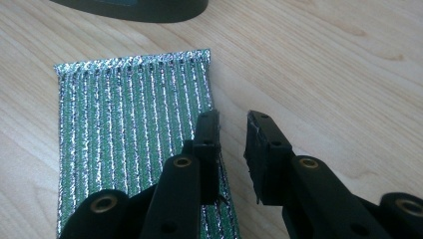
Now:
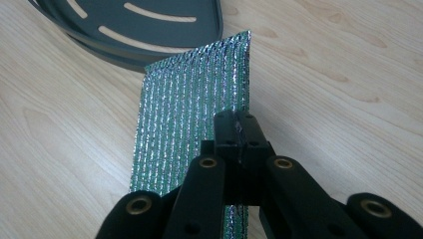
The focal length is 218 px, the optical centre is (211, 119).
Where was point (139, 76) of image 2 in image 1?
[89, 17]
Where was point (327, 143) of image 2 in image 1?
[349, 109]
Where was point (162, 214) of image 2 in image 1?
on the gripper
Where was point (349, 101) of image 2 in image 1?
[369, 58]
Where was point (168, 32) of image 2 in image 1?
out of view
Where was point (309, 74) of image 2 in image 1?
[320, 25]
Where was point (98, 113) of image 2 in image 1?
[21, 65]
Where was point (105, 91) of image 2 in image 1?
[34, 35]
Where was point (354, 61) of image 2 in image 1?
[370, 13]
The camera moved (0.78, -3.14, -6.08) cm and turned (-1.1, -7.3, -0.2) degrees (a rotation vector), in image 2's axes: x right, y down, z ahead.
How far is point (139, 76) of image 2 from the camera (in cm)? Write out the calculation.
Same point in image 1: (89, 17)
Lens distortion: small
Without the rotation = (89, 17) rotated by (1.1, 7.3, 0.2) degrees = (123, 18)
Parallax in y = 18 − 76 = -58 px
Pixels from centre = 18 − 119 = -101 px
Depth = (focal length × move down − pixels from centre × move ahead) / parallax = (218 × (-3.14) − (-101) × (-6.08)) / (-58) = (-684.52 − 614.08) / (-58) = -1298.6 / (-58) = 22.4 cm
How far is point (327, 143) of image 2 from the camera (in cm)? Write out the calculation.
Same point in image 1: (349, 109)
Lens distortion: small
Without the rotation = (349, 109) rotated by (1.1, 7.3, 0.2) degrees = (392, 104)
Parallax in x = 392 − 327 = 65 px
Pixels from centre = 392 − 211 = 181 px
Depth = (focal length × move right − pixels from centre × move ahead) / parallax = (218 × 0.78 − 181 × (-6.08)) / 65 = (170.04 − (-1100.48)) / 65 = 1270.52 / 65 = 19.5 cm
